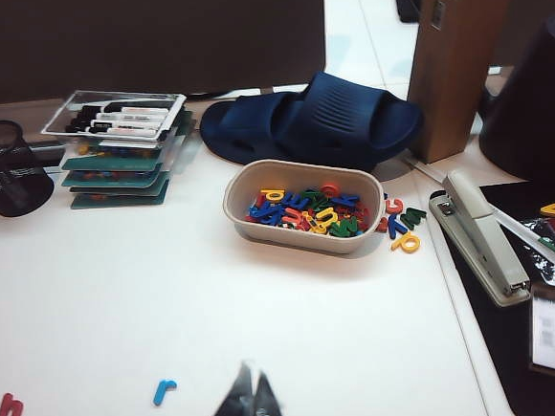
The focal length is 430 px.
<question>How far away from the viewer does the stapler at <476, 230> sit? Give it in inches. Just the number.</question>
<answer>18.4</answer>
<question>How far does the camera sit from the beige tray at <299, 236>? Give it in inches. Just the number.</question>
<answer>19.6</answer>
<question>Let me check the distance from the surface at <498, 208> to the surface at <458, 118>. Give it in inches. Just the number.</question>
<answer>5.0</answer>
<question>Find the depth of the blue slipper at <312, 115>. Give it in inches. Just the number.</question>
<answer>21.5</answer>
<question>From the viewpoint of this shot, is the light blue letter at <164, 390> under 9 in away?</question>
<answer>No.</answer>
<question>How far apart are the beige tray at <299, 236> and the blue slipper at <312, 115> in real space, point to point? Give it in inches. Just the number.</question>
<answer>6.2</answer>
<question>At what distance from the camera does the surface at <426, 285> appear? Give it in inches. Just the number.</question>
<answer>18.7</answer>
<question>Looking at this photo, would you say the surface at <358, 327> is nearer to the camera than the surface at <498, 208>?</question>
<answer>Yes.</answer>
